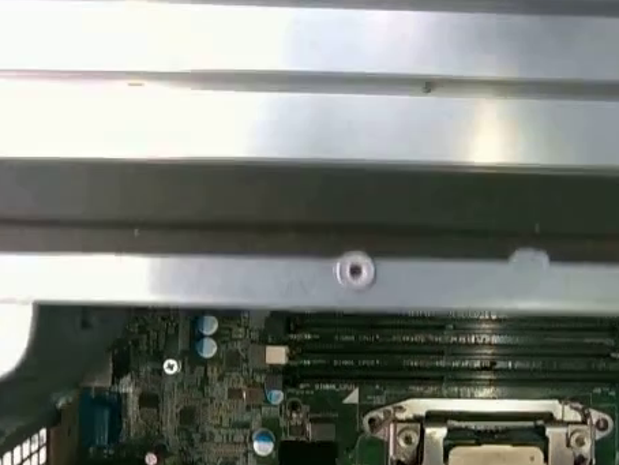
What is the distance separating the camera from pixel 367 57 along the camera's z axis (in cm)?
25.4

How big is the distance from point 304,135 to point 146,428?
143mm

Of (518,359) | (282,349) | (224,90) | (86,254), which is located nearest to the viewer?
(86,254)

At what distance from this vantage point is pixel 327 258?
71mm

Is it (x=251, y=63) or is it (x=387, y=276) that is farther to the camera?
(x=251, y=63)

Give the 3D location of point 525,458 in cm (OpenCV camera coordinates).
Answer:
(8.5, 8.9, 21.3)

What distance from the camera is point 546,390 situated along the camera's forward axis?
22.2cm

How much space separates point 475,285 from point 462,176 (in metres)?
0.014

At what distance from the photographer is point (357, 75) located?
25.4cm

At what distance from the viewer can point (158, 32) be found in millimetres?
246

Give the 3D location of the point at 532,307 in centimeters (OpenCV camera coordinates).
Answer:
(2.9, 1.0, 7.3)

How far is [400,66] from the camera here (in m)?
0.255

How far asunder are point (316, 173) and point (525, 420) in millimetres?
192

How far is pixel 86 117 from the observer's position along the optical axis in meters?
0.239

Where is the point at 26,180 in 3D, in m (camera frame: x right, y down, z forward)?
(-0.037, -0.007, 0.068)

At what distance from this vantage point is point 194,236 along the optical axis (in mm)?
70

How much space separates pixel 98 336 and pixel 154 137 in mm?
122

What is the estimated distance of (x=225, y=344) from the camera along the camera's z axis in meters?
0.214

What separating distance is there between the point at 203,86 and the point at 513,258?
202mm

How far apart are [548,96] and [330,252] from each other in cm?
22.8

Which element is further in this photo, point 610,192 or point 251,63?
point 251,63

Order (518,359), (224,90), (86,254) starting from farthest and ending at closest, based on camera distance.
(224,90) → (518,359) → (86,254)

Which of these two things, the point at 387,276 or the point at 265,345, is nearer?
the point at 387,276
